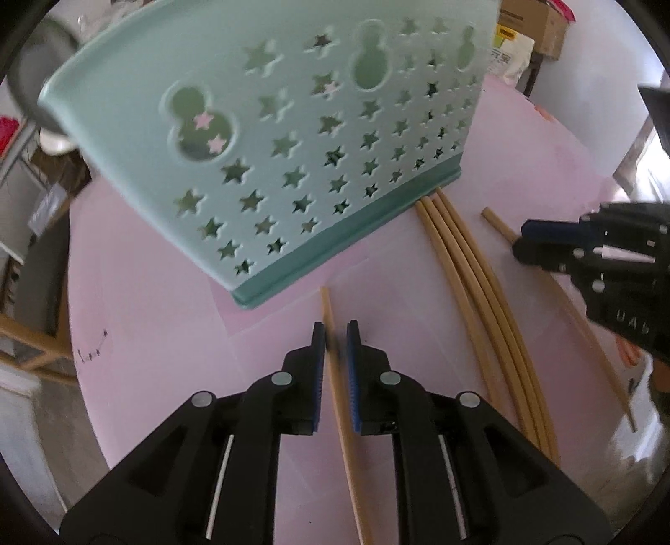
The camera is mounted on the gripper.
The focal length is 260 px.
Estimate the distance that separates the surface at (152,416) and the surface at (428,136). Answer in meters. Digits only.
0.241
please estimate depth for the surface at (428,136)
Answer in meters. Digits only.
0.123
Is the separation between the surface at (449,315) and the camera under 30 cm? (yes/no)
yes
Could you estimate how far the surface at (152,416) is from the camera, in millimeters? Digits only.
114
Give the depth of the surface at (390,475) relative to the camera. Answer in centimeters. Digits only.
9.6
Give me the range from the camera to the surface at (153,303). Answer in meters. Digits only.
0.150
